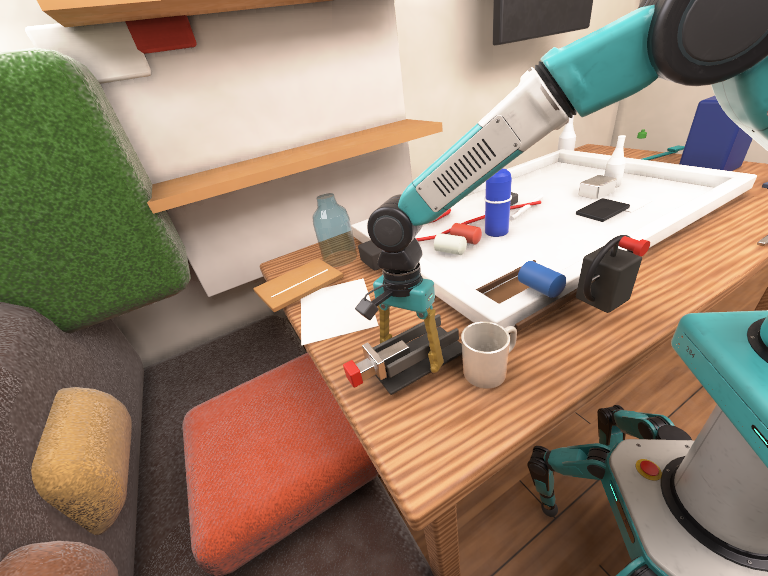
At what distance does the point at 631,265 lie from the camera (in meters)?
0.609

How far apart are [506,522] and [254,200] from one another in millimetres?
1352

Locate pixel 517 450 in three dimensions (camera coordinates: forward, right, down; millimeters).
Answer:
(535, 207, 252)

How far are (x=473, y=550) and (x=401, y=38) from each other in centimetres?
185.4

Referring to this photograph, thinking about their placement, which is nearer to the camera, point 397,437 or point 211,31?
point 397,437

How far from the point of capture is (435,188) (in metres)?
0.457

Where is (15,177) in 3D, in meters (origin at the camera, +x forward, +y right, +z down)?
(0.736, -0.785, -0.235)

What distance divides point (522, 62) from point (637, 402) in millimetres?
1669

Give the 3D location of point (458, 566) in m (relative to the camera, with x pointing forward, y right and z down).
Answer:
(0.712, 0.153, 0.574)

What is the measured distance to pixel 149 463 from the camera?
40.78 inches

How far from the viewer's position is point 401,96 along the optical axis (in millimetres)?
1341

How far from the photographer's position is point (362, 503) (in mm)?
856

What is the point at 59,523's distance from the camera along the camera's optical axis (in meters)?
0.625

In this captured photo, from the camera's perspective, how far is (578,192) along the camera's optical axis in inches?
48.14

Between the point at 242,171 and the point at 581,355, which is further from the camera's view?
the point at 242,171

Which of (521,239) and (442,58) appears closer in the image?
(521,239)

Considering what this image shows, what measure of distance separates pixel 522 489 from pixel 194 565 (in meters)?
0.965

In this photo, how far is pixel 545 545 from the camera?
3.334ft

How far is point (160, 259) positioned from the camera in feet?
3.094

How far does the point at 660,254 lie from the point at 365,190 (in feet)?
3.311

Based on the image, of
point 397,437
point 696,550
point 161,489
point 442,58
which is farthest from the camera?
point 442,58

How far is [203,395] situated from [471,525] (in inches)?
39.31

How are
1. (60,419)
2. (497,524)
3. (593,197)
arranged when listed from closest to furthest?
(60,419) < (497,524) < (593,197)
